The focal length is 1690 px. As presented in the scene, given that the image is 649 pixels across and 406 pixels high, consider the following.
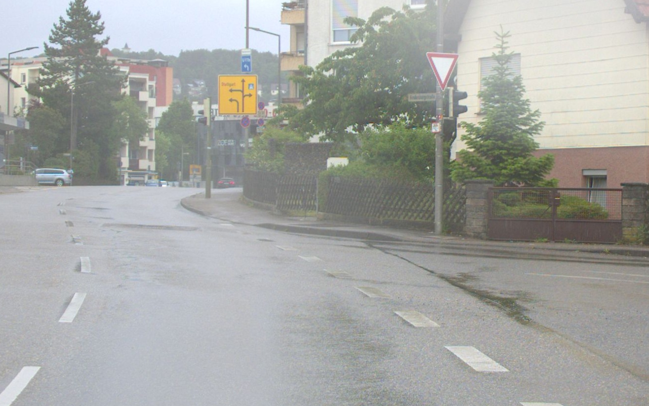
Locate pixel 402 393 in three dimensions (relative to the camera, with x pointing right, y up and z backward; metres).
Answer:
(0.51, -1.25, -11.22)

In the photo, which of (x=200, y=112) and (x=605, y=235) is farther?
(x=200, y=112)

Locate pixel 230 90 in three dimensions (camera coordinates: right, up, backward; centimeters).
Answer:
(-350, 419, -6344)

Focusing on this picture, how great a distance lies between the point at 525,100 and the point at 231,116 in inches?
1233

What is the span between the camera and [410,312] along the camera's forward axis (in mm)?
16647

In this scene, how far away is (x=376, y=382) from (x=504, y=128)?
2178 centimetres

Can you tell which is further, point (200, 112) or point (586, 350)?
point (200, 112)

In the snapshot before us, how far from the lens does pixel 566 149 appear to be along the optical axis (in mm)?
36726

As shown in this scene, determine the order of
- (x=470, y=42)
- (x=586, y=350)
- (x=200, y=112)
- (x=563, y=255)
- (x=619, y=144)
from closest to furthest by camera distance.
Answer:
(x=586, y=350) → (x=563, y=255) → (x=619, y=144) → (x=470, y=42) → (x=200, y=112)

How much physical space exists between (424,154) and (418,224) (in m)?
3.88

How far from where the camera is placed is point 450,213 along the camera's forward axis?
33105 millimetres

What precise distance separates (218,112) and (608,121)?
62.7 ft

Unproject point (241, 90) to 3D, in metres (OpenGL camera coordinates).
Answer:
(-3.12, 4.21, -63.65)

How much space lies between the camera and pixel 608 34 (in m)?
35.3

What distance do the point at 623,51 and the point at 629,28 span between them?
51 cm

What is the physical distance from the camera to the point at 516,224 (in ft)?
105

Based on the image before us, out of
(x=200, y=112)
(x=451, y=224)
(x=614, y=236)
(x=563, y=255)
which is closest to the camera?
(x=563, y=255)

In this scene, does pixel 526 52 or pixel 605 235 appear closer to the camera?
pixel 605 235

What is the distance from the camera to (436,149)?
124 feet

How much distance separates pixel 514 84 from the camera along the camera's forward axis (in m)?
33.6

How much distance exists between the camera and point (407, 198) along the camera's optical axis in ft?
113

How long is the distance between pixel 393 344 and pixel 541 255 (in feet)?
43.6

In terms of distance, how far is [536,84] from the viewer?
110 feet
